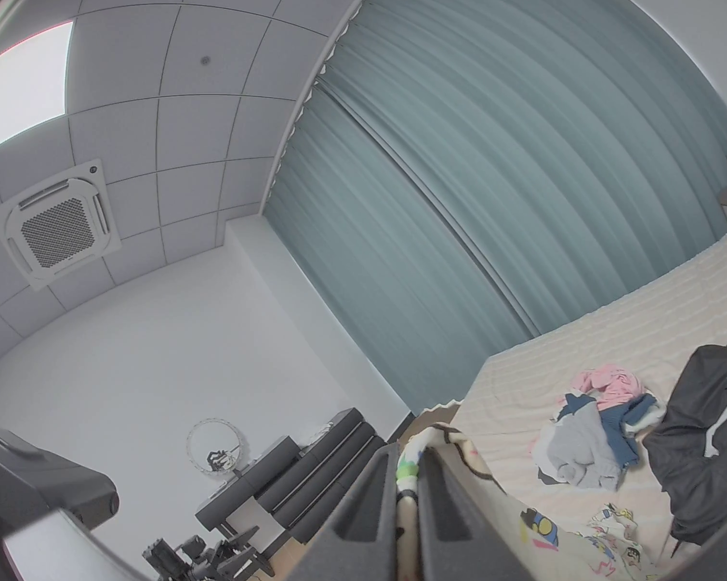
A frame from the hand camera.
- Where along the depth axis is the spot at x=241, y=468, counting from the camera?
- Approx. 1.77 meters.
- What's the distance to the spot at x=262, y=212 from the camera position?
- Approx. 2.85 meters.
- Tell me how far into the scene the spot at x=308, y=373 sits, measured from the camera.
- Approx. 2.52 meters.
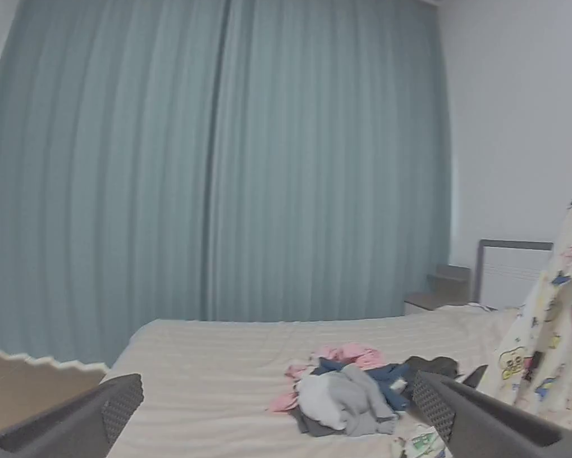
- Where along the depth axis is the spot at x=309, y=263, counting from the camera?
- Approx. 1.75 meters.
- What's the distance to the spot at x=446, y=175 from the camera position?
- Approx. 1.99 meters.
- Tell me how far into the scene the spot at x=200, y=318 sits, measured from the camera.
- Approx. 1.60 meters.
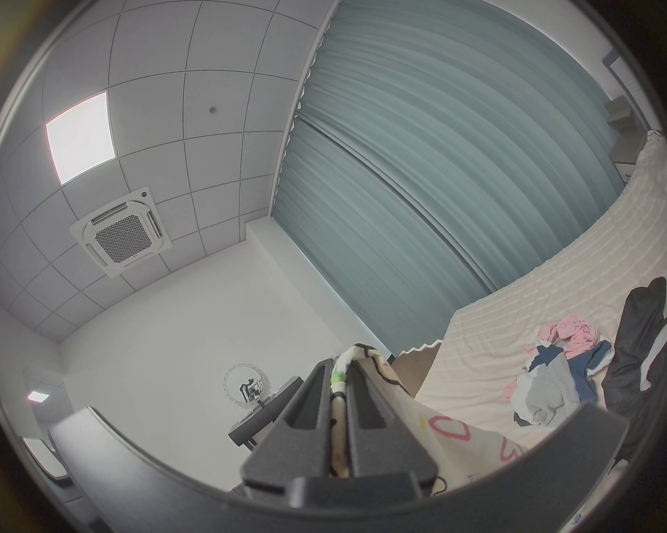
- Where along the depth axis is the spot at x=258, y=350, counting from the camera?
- Approx. 2.04 meters.
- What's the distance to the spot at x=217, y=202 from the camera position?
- Approx. 1.92 meters.
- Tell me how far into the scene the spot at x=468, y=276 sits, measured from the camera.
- Approx. 1.23 meters.
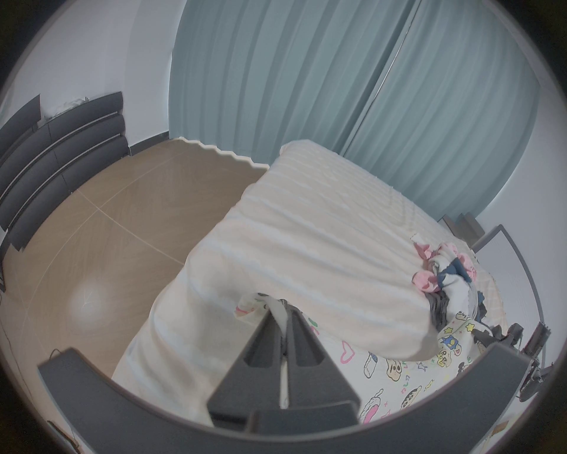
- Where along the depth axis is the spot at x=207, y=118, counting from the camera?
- Approx. 1.07 meters.
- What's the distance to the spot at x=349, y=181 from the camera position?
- Approx. 0.60 meters.
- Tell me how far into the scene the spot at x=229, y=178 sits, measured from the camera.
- Approx. 1.06 meters.
